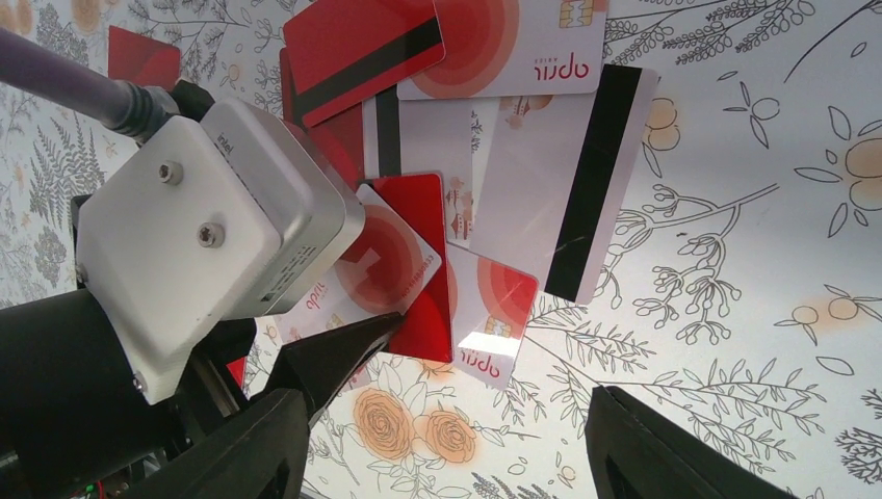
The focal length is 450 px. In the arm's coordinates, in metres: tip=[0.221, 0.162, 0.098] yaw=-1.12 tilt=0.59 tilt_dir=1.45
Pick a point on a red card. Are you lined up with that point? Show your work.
Red card: pixel (362, 44)
Going straight down, the gripper lands at: (570, 311)
Gap right in the image ≈ -0.095 m
Gap up in the image ≈ 0.114 m
Image right, in the arm's axes = (cos(yaw), sin(yaw)) = (cos(-1.12), sin(-1.12)) = (0.436, -0.900)
Image up, in the arm's axes = (-sin(yaw), cos(yaw)) = (0.900, 0.436)
Move = gap right × image right + gap up × image up = -0.095 × (0.436, -0.900) + 0.114 × (0.900, 0.436) = (0.061, 0.135) m
Goal = tip + move = (0.221, 0.162) + (0.061, 0.135) = (0.282, 0.297) m
Distance to move = √(0.061² + 0.135²) = 0.148 m
Lined up (within 0.02 m)? 0.148 ≥ 0.02, so no
